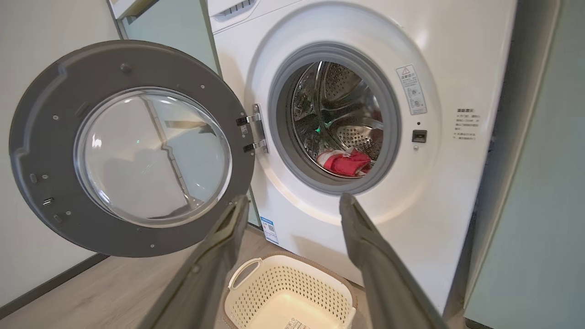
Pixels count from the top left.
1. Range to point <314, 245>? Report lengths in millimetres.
Around 683 millimetres.
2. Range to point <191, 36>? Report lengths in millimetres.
Around 627 millimetres.
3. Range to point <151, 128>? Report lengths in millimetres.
Around 446 millimetres.
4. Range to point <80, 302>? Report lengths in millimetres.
Around 774 millimetres.
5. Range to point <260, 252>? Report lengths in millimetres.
Around 869 millimetres.
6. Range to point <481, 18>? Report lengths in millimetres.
Around 261 millimetres.
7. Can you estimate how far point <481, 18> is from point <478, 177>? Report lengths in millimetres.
Around 224 millimetres.
